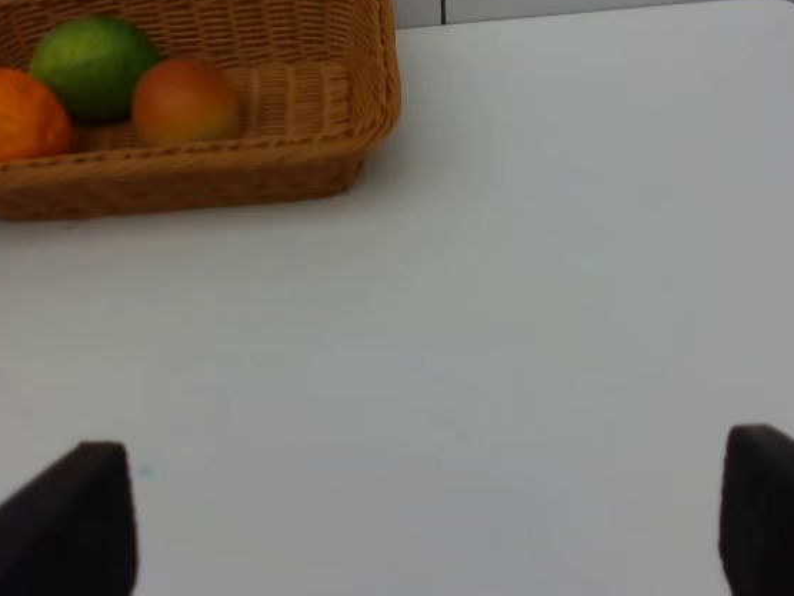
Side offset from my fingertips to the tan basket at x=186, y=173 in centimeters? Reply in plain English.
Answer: For the fingers to line up with the tan basket at x=186, y=173, the hand should shift 12 cm left.
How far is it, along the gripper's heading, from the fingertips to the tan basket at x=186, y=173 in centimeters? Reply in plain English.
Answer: The along-axis distance from the fingertips to the tan basket at x=186, y=173 works out to 35 cm.
